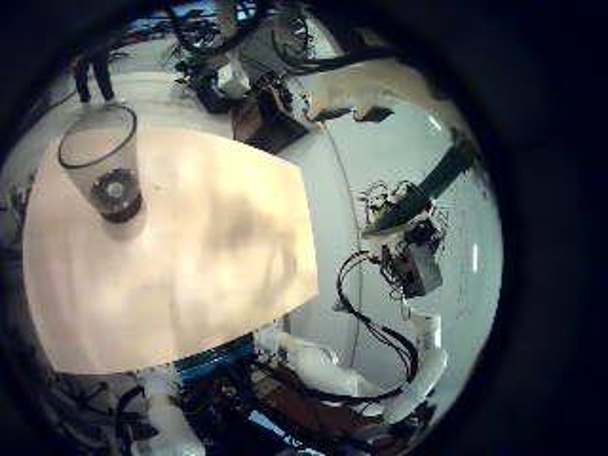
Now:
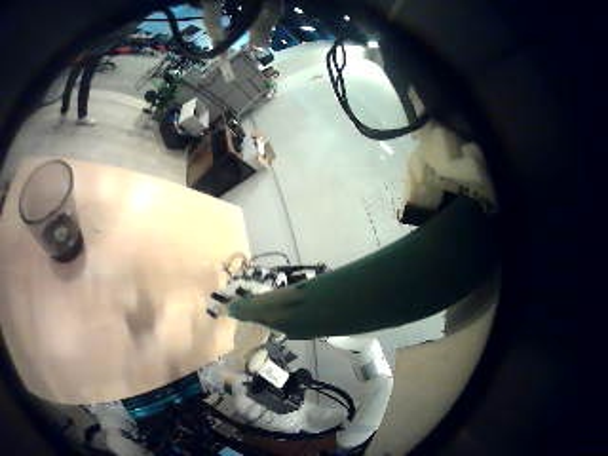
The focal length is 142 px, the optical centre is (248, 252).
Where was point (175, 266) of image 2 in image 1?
[240, 222]
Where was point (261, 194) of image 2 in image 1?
[317, 154]
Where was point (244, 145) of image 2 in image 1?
[293, 104]
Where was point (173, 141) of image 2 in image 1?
[215, 106]
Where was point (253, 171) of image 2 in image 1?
[306, 131]
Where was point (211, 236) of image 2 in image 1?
[273, 193]
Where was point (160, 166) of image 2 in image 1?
[206, 130]
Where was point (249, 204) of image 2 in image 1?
[306, 163]
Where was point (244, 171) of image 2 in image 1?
[295, 131]
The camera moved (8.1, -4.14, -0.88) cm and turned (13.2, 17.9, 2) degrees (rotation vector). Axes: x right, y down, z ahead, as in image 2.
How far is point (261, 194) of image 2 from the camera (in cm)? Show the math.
In image 1: (317, 154)
Lens distortion: too large to triangulate
Depth by eye ≈ 137.2 cm
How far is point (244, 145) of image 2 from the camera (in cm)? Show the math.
In image 1: (293, 104)
Lens distortion: too large to triangulate
Depth by eye ≈ 119.5 cm
